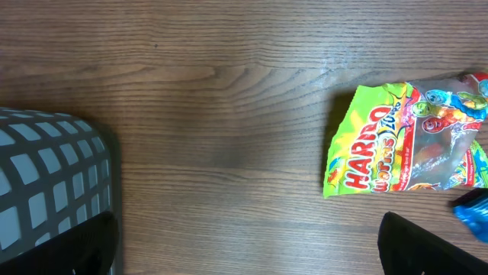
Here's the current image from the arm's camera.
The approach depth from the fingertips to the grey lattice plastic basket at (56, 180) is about 0.090 m.
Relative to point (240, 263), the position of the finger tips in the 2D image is higher.
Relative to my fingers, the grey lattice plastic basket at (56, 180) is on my left.
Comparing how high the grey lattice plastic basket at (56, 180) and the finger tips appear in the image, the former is higher.
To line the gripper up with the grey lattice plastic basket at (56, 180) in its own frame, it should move 0.150 m to the left and 0.045 m down.
